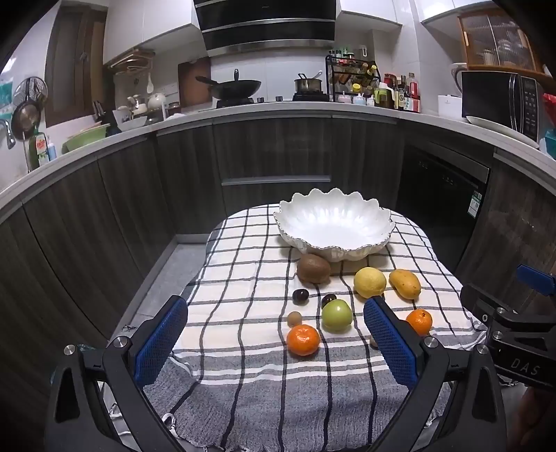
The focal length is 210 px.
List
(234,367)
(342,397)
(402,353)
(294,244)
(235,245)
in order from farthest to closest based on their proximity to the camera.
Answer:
(235,245)
(294,244)
(234,367)
(342,397)
(402,353)

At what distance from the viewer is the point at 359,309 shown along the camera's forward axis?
0.33 meters

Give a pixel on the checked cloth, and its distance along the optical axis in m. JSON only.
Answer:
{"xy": [243, 375], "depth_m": 0.245}

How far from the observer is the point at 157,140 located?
3.187 ft

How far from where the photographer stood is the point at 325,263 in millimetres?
380

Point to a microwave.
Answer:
(500, 101)

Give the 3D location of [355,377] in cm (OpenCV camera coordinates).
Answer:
(10.8, 19.0, 22.8)

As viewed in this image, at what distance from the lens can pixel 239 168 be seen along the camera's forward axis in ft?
3.51

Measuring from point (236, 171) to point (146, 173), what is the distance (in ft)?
1.65

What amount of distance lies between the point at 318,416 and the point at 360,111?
1.11 m

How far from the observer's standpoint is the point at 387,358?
0.246ft

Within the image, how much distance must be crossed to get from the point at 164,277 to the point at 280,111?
109.3 cm

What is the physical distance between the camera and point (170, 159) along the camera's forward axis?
103.8 centimetres

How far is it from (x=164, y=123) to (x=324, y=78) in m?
1.11

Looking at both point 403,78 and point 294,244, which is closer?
point 294,244

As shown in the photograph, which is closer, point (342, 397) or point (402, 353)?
point (402, 353)

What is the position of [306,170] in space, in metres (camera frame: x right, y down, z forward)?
(0.160, -0.338, 1.062)

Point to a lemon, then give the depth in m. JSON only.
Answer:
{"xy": [370, 282], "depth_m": 0.324}

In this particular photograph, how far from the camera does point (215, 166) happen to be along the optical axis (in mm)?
1065

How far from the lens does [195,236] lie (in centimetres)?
132.3

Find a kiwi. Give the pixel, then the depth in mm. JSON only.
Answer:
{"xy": [313, 267], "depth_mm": 373}

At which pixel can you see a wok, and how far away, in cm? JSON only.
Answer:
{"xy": [236, 87], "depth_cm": 97.4}

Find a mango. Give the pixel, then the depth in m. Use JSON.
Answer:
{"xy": [405, 283], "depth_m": 0.328}
